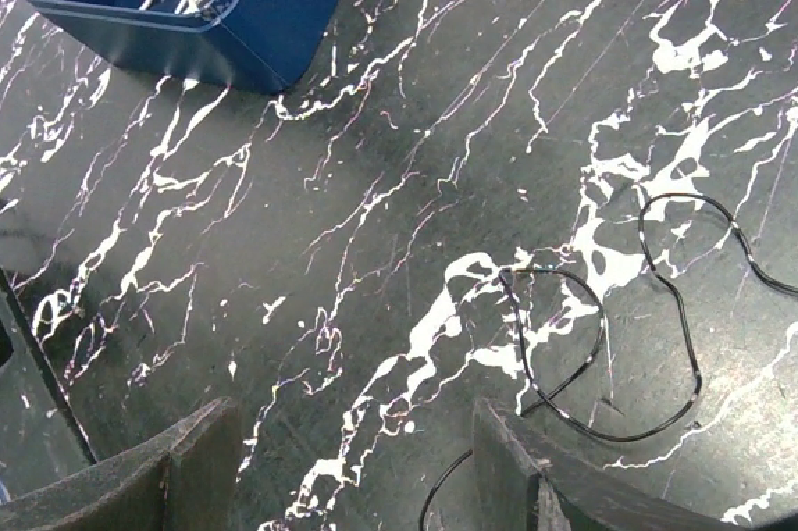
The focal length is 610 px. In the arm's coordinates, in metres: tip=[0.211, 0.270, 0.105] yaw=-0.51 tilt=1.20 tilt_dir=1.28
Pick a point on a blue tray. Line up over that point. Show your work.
Blue tray: at (242, 45)
Where the gripper would land: (477, 443)
Offset right in the picture ≈ -0.088 m
Offset up in the picture ≈ 0.182 m
Picture right, in the arm's axes = (cos(yaw), sin(yaw)) = (cos(-0.51), sin(-0.51)) = (0.873, -0.488)
Picture up, in the arm's axes = (-sin(yaw), cos(yaw)) = (0.488, 0.873)
Move = offset right * picture right + offset up * picture up = -0.088 * (0.873, -0.488) + 0.182 * (0.488, 0.873) = (0.012, 0.202) m
Goal = tip + move = (0.211, 0.270) + (0.012, 0.202) = (0.223, 0.472) m
Distance to move = sqrt(0.012^2 + 0.202^2) = 0.202 m
Lined up already (within 0.02 m)? 0.202 >= 0.02, so no
